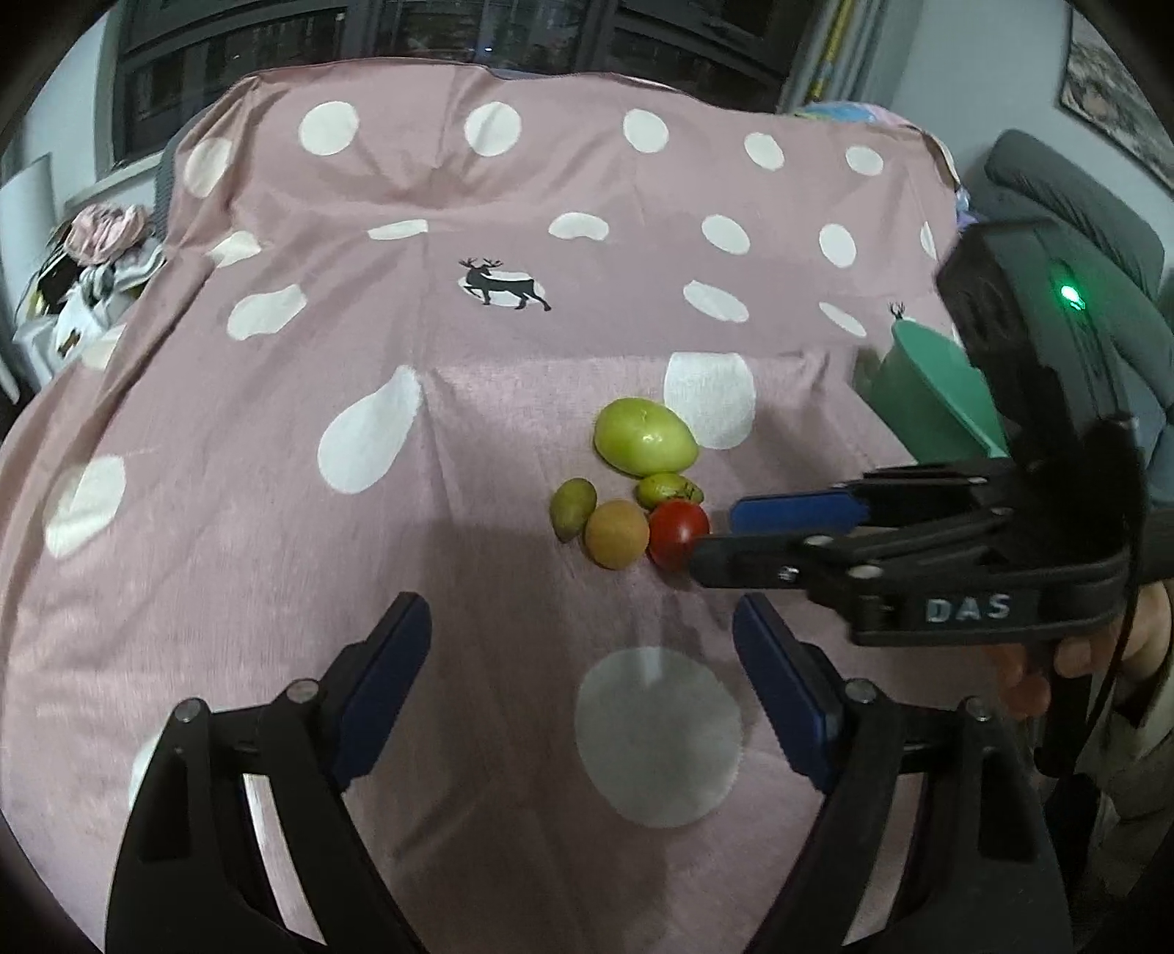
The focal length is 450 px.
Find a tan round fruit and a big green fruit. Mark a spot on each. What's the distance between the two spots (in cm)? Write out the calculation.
Tan round fruit: at (617, 528), depth: about 17.6 cm
Big green fruit: at (642, 439), depth: about 20.4 cm
Gap across the image: about 4.0 cm
Depth gap = 20.4 - 17.6 = 2.8 cm
Total distance = sqrt(gap across the image^2 + depth gap^2) = sqrt(4.0^2 + 2.8^2) = 4.9 cm
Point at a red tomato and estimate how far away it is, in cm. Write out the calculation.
Pixel: (679, 521)
Edge pixels: (654, 563), (693, 503)
Size in the image = sqrt((693 - 654)^2 + (563 - 503)^2) = 72 px
True size: about 2.9 cm
Distance = focal length * true size / size in the image = 450 * 2.9 / 72 = 18.1 cm
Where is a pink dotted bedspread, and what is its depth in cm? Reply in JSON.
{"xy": [409, 286], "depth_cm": 29.5}
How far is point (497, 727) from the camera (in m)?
0.124
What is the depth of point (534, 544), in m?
0.178
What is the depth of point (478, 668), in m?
0.133
